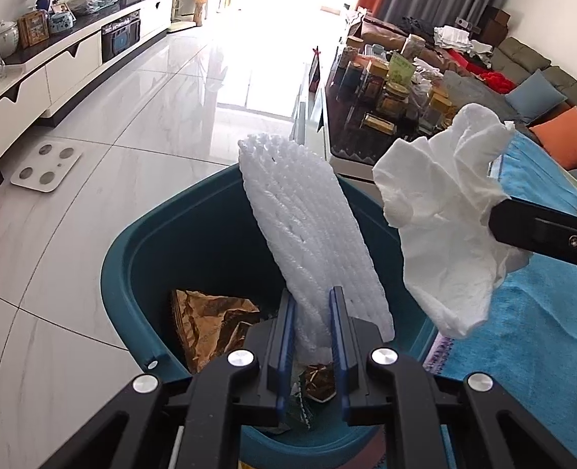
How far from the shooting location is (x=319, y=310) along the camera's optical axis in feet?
0.384

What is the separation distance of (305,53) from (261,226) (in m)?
2.746

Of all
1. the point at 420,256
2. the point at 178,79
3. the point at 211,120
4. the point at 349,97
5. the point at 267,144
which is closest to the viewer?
the point at 420,256

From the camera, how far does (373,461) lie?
0.373 ft

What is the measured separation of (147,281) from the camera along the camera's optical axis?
0.209 metres

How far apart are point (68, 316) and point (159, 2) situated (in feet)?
7.346

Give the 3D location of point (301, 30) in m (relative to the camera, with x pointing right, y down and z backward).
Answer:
(0.110, -2.191, -2.872)

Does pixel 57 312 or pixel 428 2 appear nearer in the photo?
pixel 57 312

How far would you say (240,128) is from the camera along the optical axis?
146.2cm

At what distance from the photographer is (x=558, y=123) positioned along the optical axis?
4.313ft

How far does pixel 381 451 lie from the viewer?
116 millimetres

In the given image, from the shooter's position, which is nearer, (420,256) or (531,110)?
(420,256)

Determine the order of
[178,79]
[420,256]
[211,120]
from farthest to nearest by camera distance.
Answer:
[178,79]
[211,120]
[420,256]

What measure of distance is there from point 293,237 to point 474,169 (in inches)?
3.43

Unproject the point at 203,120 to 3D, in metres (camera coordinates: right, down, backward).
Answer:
(-0.425, -0.556, -1.438)

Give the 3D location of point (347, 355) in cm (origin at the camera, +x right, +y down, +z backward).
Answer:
(1.6, 3.3, -8.1)

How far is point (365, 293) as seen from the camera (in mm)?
137

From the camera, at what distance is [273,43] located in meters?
2.403

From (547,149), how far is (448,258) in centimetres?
199.9

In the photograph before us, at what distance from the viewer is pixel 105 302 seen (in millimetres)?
150

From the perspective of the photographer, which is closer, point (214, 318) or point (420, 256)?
point (420, 256)

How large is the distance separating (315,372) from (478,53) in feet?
9.899

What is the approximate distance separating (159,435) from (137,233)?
0.153 m
